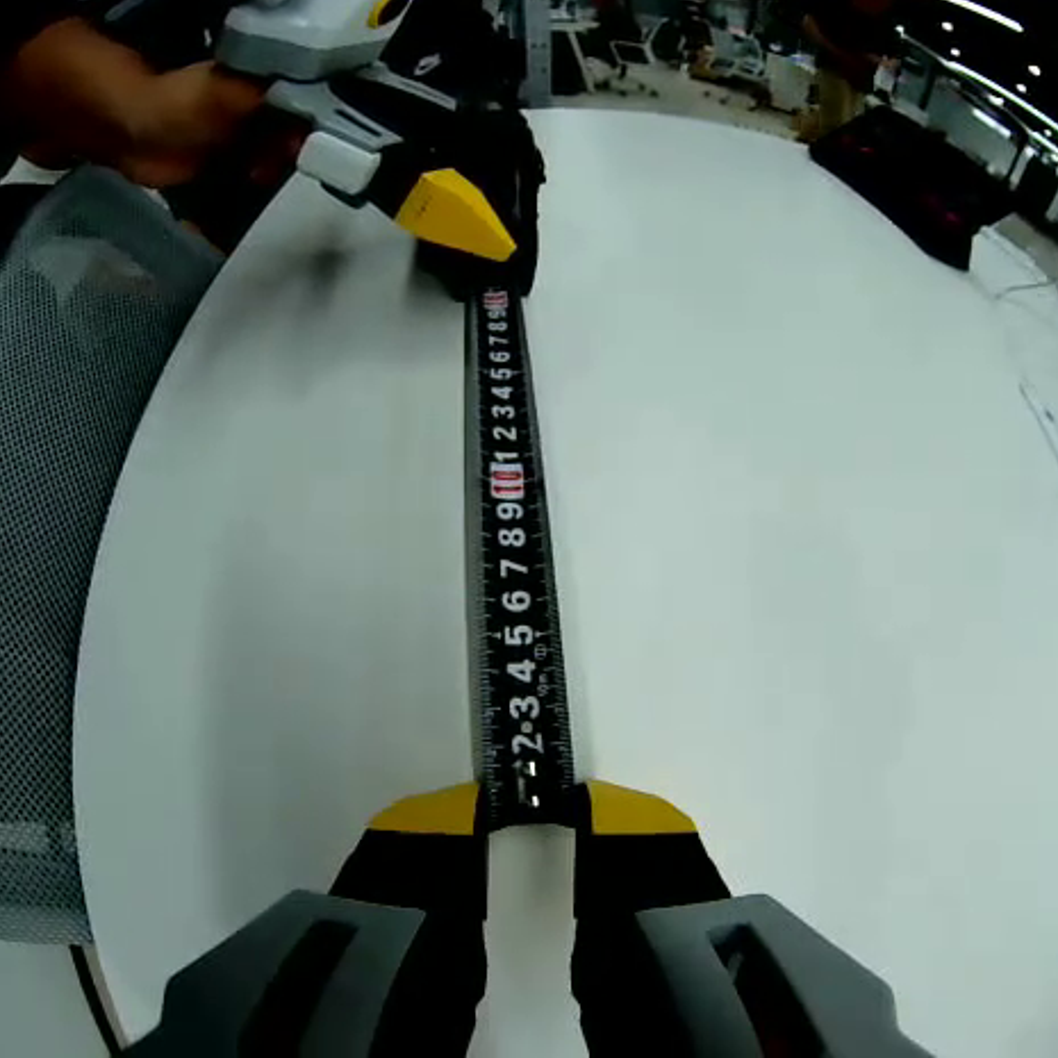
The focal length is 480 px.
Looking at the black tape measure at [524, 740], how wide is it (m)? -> 0.023 metres
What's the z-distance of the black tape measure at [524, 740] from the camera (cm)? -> 11.1 centimetres
